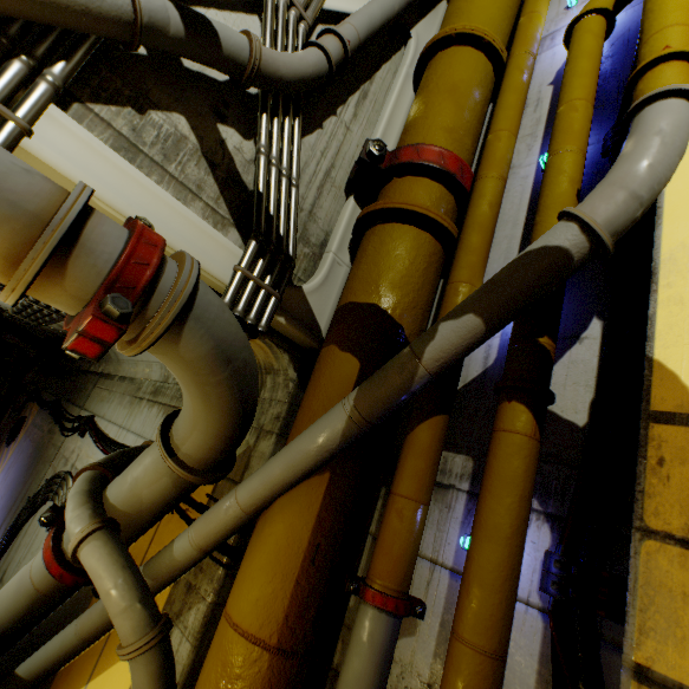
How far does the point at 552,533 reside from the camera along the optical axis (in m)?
2.01

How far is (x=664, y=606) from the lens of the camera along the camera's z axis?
133 cm

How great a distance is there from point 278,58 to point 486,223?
186cm

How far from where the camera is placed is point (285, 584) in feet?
7.06

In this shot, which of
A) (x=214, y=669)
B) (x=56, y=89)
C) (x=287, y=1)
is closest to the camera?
(x=56, y=89)

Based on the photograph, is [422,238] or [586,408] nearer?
[586,408]

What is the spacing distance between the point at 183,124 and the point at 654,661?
140 inches

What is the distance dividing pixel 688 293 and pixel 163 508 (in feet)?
11.5

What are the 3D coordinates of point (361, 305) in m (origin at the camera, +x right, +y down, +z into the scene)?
(0.12, -0.29, 2.82)

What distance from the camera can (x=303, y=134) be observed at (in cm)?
329

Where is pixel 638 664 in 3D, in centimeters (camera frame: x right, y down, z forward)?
(103, 112, 130)

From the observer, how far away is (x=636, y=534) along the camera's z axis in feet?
4.81

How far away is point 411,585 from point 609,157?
10.9 ft

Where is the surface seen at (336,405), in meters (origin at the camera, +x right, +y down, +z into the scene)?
(-0.05, 0.37, 2.28)

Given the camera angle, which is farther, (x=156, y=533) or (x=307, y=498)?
(x=156, y=533)

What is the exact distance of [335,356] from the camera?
8.90 feet

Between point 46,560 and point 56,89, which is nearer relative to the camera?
point 56,89

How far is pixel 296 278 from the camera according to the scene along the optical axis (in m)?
3.21

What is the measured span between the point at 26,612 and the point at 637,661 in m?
4.52

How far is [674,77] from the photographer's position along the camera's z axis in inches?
73.3

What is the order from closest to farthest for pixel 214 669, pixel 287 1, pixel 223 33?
pixel 214 669, pixel 223 33, pixel 287 1

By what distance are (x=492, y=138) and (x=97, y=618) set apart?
196 inches

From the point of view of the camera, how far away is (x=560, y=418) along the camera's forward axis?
2247 millimetres
